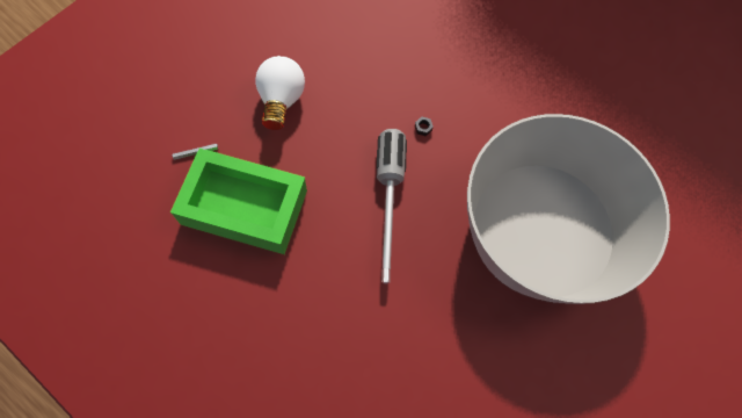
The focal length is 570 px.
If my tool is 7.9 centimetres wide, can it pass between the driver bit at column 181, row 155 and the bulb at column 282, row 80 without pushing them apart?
No
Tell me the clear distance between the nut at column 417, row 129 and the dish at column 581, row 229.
5.9 centimetres
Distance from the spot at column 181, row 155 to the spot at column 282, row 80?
9.7 centimetres
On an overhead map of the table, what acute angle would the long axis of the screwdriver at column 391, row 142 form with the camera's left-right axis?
87°
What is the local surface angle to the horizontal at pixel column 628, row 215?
74°
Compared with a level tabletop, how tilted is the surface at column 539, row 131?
77°
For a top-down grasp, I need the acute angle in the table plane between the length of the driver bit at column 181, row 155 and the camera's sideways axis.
17°
